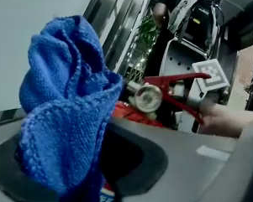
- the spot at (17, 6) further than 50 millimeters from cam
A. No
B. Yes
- B
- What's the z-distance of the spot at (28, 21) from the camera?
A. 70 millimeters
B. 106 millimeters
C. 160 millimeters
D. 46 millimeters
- C
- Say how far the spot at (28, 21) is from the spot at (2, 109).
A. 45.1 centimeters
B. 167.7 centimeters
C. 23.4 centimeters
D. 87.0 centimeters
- C
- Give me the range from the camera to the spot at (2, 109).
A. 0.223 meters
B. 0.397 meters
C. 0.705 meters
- A
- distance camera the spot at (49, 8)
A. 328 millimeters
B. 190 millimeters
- B
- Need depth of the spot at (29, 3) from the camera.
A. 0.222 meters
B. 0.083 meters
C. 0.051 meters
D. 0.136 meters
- D
